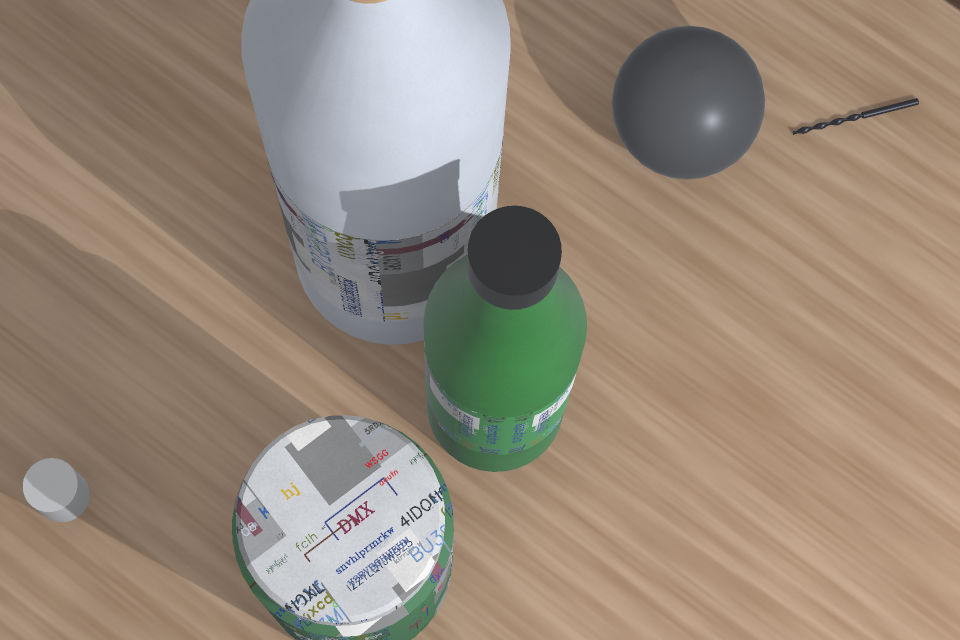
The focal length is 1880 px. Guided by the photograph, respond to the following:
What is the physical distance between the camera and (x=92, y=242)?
837mm

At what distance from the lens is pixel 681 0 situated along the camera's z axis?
0.872 meters

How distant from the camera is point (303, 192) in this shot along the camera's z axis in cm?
65.4

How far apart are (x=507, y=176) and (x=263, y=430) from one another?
15.8 centimetres

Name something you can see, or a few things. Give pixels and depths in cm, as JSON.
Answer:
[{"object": "ball", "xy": [688, 102], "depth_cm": 79.1}]

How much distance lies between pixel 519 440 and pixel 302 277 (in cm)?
12.5

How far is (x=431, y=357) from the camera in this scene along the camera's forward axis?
26.94 inches

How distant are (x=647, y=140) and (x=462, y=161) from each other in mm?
194

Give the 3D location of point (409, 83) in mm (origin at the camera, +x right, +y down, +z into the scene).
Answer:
(-22, -73, 580)

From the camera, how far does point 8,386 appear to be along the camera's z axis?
2.689ft

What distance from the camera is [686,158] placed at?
0.803 metres

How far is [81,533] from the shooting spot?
804 millimetres

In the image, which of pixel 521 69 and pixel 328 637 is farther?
pixel 521 69

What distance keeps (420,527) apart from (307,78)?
0.182m

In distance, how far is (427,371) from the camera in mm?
723

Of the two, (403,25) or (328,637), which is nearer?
(403,25)

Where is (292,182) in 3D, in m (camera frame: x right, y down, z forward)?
(-0.065, -0.048, 0.653)

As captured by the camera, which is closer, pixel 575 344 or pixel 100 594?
pixel 575 344
